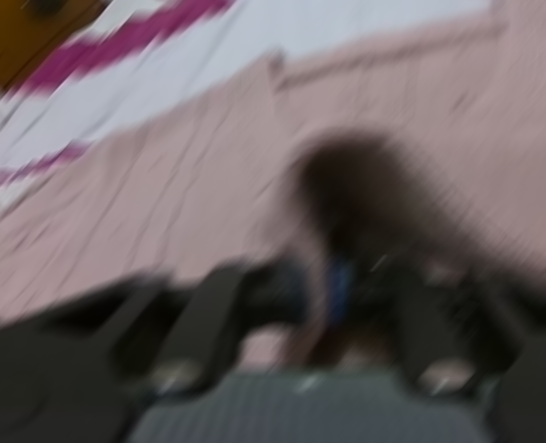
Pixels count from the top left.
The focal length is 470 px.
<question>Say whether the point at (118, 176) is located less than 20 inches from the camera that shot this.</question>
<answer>yes</answer>
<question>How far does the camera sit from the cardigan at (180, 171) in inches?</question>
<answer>About 10.4 inches.</answer>
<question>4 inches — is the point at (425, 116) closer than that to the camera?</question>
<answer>no</answer>
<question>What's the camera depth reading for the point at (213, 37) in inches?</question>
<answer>Maybe 16.1 inches.</answer>
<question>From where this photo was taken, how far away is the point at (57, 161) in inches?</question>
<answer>Depth: 15.0 inches.</answer>
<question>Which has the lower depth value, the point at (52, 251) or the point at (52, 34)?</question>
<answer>The nearer one is the point at (52, 251).</answer>
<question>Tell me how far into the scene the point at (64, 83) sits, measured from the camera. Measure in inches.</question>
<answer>23.8 inches.</answer>
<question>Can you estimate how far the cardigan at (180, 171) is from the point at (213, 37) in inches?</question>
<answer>Roughly 8.0 inches in a straight line.</answer>
